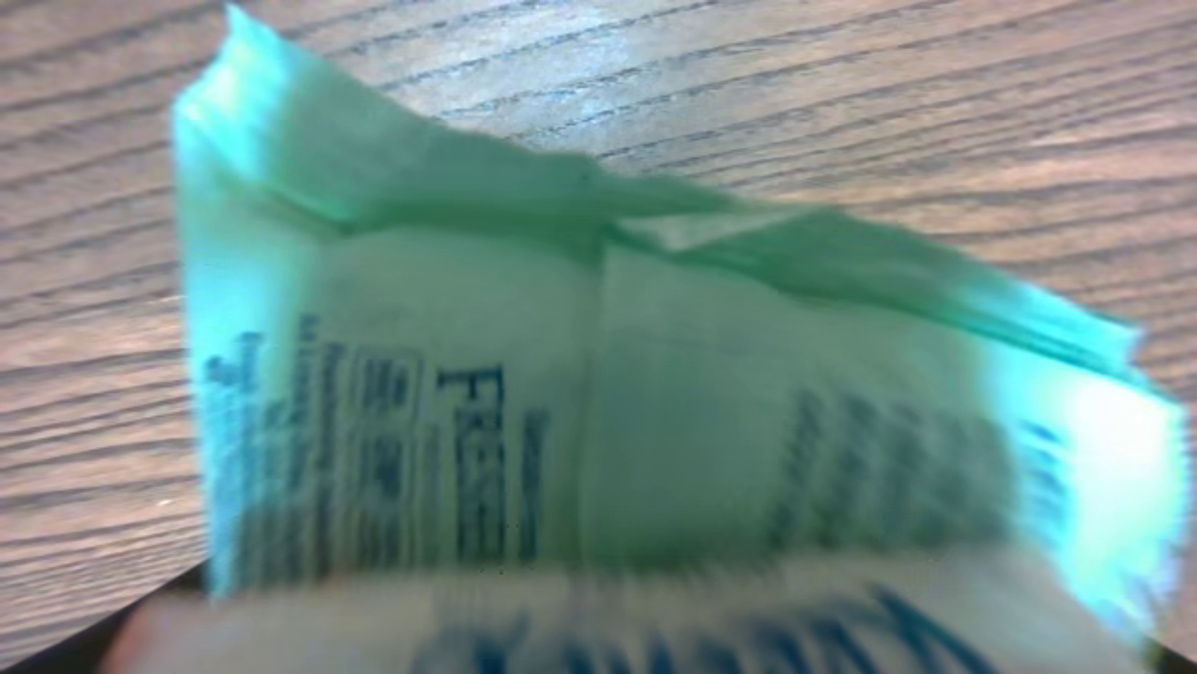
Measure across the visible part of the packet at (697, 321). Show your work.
True span ~ 24.2 cm
Endpoints: (185, 299), (1136, 340)
Apparent span = sqrt((1136 - 185)**2 + (340 - 299)**2) = 952 px
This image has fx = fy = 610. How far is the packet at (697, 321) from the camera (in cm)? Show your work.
Distance from the camera = focal length * true span / apparent span = 610 * 24.2 / 952 = 15.5 cm
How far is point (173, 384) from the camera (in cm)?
14.2
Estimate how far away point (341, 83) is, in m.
0.132
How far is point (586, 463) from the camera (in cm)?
15.1
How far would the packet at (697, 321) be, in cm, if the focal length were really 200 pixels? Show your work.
Distance from the camera = focal length * true span / apparent span = 200 * 24.2 / 952 = 5.1 cm
